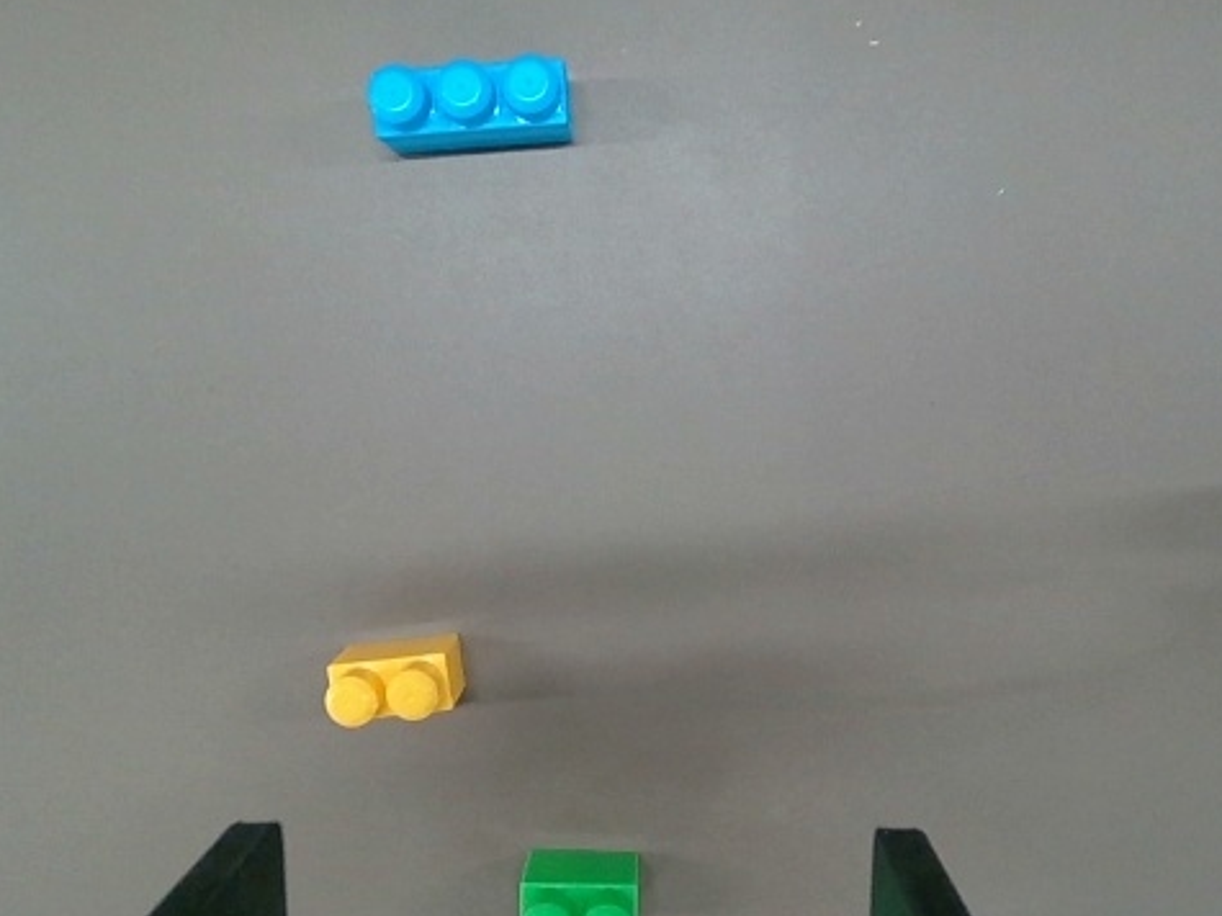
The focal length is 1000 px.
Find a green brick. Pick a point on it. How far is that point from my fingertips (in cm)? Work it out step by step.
Where the fingertips would meet: pixel (583, 851), depth ≈ 16.4 cm
Green brick: pixel (572, 888), depth ≈ 53.1 cm
Forward = object depth − fingertip depth = 53.1 − 16.4 = 36.7 cm
Right of the fingertips ≈ -2.9 cm
Down from the fingertips ≈ 15.9 cm
Total distance = √(forward² + right² + down²) = √(36.7² + (-2.9)² + 15.9²) = 40.1 cm
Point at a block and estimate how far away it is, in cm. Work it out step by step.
Pixel: (464, 104)
Edges: (372, 112), (570, 97)
Apparent size = √((570 − 372)² + (112 − 97)²) = 199 px
Actual size ≈ 9.4 cm
Distance from the camera = focal length × actual size / apparent size = 1000 × 9.4 / 199 = 47.2 cm
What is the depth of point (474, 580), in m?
0.548
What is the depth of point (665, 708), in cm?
55.7
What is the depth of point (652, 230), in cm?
52.5
